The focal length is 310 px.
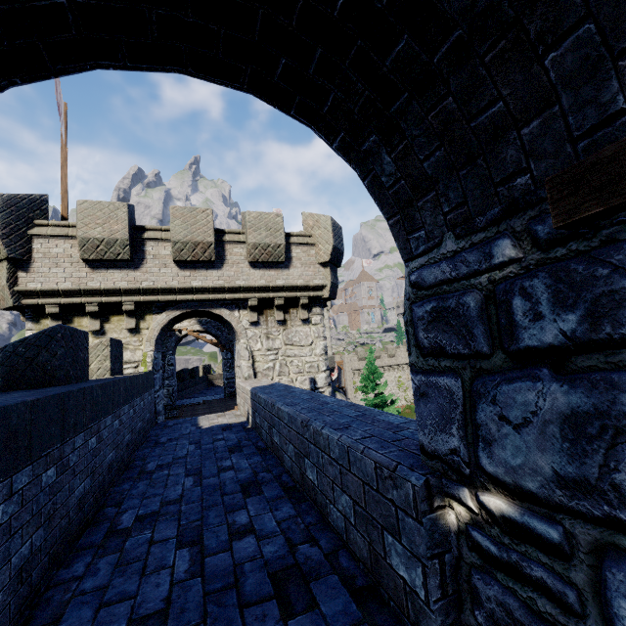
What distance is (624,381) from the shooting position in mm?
1107

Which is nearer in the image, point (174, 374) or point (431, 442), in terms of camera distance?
point (431, 442)

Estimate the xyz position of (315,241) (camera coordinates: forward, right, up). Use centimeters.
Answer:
(1246, 10, 286)

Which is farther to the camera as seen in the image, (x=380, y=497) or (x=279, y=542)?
(x=279, y=542)

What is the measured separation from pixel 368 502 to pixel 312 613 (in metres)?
0.84

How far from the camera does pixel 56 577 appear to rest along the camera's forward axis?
9.59 ft

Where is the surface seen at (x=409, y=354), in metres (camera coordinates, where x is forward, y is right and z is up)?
(2.27, 0.70, -0.30)

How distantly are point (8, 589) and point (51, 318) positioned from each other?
936 centimetres

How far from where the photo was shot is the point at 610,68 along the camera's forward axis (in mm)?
1060

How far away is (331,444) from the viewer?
320cm

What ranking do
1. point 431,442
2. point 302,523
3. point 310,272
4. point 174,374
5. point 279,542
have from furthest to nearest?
point 174,374 > point 310,272 > point 302,523 > point 279,542 > point 431,442

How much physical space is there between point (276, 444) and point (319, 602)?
330 centimetres

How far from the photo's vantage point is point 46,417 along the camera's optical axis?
303 cm

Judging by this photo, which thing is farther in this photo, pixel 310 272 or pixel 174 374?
pixel 174 374

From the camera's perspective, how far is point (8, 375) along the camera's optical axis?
4.70 metres

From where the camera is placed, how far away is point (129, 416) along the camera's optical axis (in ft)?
21.4

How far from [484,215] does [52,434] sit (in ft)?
13.7

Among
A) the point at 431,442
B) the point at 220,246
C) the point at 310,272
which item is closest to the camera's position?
the point at 431,442

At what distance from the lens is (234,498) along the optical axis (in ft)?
13.9

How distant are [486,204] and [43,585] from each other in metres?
4.65

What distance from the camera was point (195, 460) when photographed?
6023 mm

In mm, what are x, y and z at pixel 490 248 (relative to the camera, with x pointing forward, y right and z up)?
(1583, 898, 324)

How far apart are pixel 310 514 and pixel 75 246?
10479 mm
